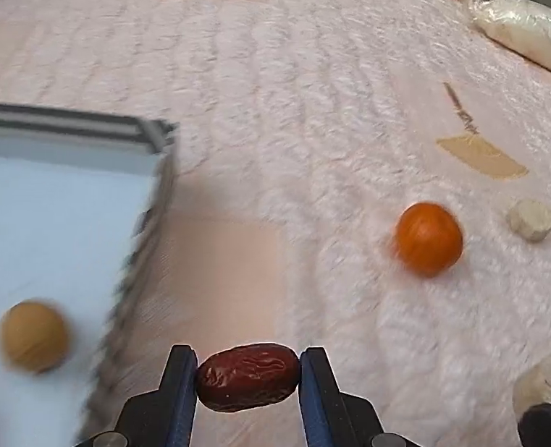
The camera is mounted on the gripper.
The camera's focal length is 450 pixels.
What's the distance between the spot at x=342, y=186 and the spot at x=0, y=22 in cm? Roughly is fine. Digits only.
32
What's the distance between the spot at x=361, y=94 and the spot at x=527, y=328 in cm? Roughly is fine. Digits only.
18
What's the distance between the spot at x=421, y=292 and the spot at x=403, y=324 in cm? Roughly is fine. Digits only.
2
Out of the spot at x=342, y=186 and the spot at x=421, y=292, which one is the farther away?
spot at x=342, y=186
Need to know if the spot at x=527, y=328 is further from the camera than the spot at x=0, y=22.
No
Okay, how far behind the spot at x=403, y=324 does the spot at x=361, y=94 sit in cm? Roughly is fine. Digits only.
11
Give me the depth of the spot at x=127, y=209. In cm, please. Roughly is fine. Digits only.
20
